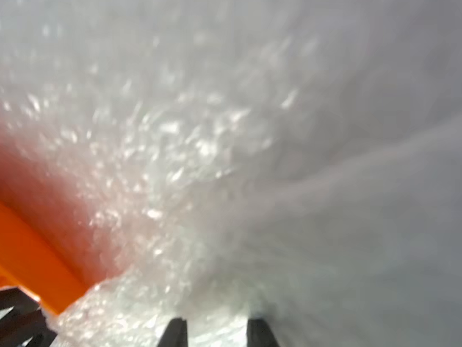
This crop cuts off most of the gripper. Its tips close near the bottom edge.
Determine the lateral and vertical displacement of the end effector required to align it with the bubble wrap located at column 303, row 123 in the tool frame. Measure in inches. Tell me briefly.

About 0.6 inches to the right and 2.8 inches up.

